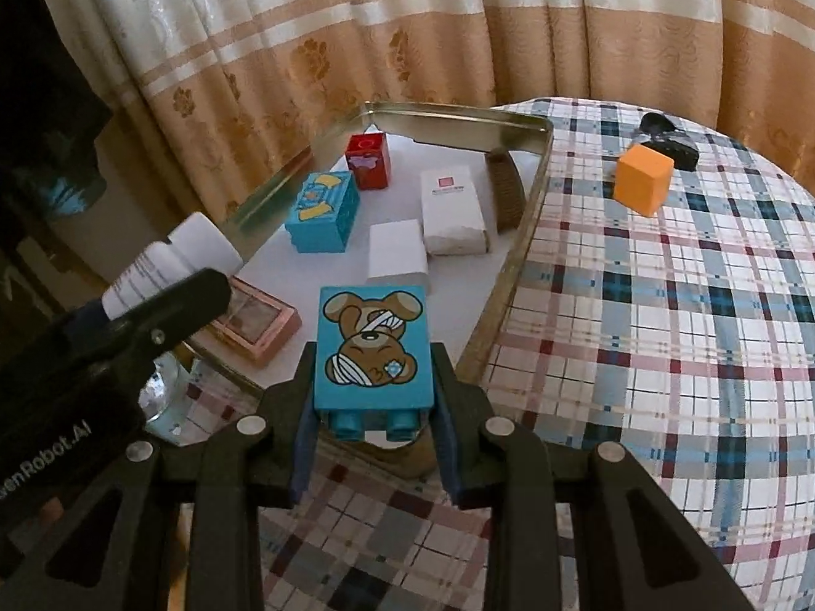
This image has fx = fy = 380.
Set the gripper width for the small blue box near (372, 383): how wide is it?
approximately 31 mm
Could you work out the distance between the metal tray near (454, 127) and the small blue box near (372, 383)?
approximately 299 mm
